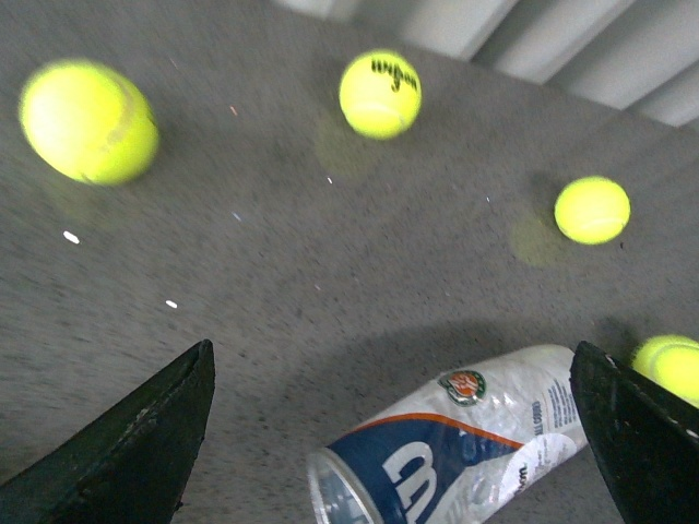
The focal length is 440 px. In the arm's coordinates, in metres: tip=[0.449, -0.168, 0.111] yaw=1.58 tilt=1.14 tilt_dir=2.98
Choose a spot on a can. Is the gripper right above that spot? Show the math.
Can: pixel (448, 455)
Going straight down, the gripper lands at: (239, 475)
Gap right in the image ≈ 0.097 m
Gap up in the image ≈ 0.007 m
Image right, in the arm's axes = (cos(yaw), sin(yaw)) = (cos(1.58), sin(1.58)) = (-0.009, 1.000)
Image up, in the arm's axes = (-sin(yaw), cos(yaw)) = (-1.000, -0.009)
Move = gap right × image right + gap up × image up = 0.097 × (-0.009, 1.000) + 0.007 × (-1.000, -0.009) = (-0.008, 0.097) m
New position = tip + move = (0.449, -0.168) + (-0.008, 0.097) = (0.441, -0.071) m
Length of the move = √((-0.008)² + 0.097²) = 0.097 m
Lined up (within 0.02 m)? 0.097 ≥ 0.02, so no
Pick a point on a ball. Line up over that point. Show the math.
Ball: pixel (85, 119)
Going straight down, the gripper lands at: (239, 475)
Gap right in the image ≈ -0.124 m
Gap up in the image ≈ 0.161 m
Image right, in the arm's axes = (cos(yaw), sin(yaw)) = (cos(1.58), sin(1.58)) = (-0.009, 1.000)
Image up, in the arm's axes = (-sin(yaw), cos(yaw)) = (-1.000, -0.009)
Move = gap right × image right + gap up × image up = -0.124 × (-0.009, 1.000) + 0.161 × (-1.000, -0.009) = (-0.160, -0.125) m
New position = tip + move = (0.449, -0.168) + (-0.160, -0.125) = (0.289, -0.293) m
Length of the move = √((-0.160)² + (-0.125)²) = 0.203 m
Already lined up (within 0.02 m)? 0.203 ≥ 0.02, so no
